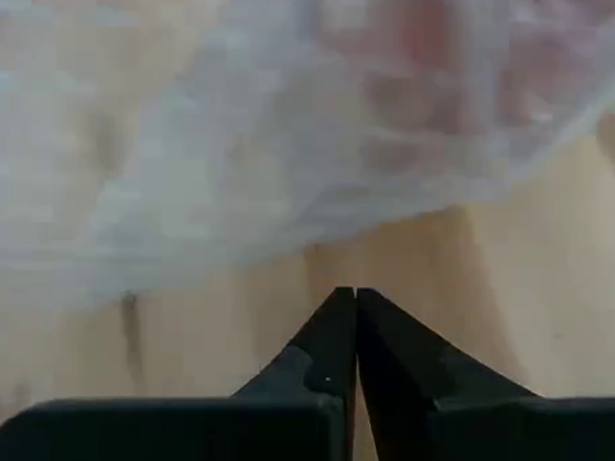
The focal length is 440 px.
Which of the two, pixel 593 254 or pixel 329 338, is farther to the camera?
pixel 593 254

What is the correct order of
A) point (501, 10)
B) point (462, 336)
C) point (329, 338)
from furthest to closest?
point (501, 10) → point (462, 336) → point (329, 338)

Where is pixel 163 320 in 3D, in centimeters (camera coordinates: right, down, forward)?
(-4.2, 2.6, 12.9)

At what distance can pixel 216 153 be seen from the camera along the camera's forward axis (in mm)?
147

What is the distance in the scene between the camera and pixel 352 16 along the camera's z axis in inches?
6.47

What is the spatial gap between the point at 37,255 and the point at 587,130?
0.183m

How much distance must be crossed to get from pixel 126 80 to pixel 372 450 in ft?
0.484

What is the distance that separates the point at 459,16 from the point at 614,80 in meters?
0.058

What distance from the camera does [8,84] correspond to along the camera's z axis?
165 mm

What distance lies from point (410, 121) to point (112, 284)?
108 millimetres

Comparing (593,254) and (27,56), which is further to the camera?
(27,56)

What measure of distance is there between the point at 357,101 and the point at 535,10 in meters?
0.078

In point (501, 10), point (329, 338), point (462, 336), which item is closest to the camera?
point (329, 338)

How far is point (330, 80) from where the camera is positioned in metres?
0.155

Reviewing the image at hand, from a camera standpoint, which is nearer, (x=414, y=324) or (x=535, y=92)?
(x=414, y=324)

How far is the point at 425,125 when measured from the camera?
14.6 cm

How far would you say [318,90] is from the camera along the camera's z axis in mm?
153

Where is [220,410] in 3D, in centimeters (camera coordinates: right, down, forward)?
(-0.7, 1.4, 3.4)

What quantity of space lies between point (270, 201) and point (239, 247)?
18 mm

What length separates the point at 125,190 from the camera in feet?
0.477

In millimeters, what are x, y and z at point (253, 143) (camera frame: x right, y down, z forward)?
(-18, -29, 148)

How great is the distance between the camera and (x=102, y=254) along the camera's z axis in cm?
13.7

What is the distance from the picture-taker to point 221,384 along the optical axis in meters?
0.121
